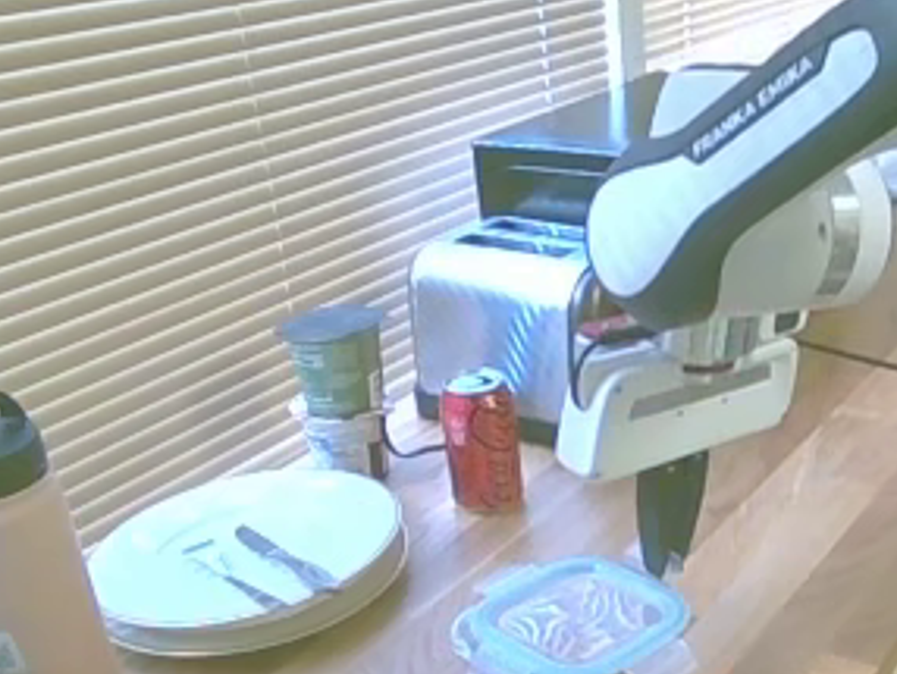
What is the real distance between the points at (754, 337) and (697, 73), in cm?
16.9
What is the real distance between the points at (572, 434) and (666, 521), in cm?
11.9
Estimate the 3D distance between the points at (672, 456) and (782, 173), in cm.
29.2
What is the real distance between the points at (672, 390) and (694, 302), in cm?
16.9
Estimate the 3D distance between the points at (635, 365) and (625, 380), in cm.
1.5
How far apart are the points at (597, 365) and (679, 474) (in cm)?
12.2
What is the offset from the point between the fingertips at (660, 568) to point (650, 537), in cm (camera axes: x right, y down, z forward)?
-0.7, -2.4, -1.9
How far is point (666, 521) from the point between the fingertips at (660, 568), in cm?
5.0
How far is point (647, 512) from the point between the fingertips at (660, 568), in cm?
5.1
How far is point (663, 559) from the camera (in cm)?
86.6
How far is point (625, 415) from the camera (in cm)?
76.9
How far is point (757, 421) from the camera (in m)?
0.871
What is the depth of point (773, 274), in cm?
65.0
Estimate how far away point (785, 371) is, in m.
0.869
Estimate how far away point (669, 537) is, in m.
0.861
